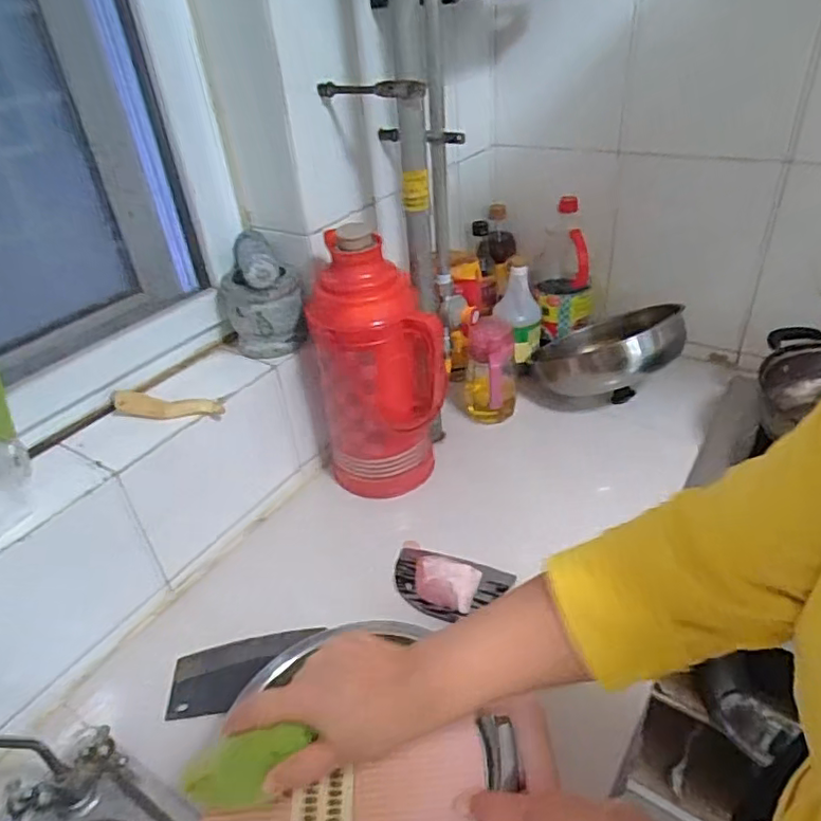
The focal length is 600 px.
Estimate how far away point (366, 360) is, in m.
0.768
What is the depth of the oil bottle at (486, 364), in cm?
102.2
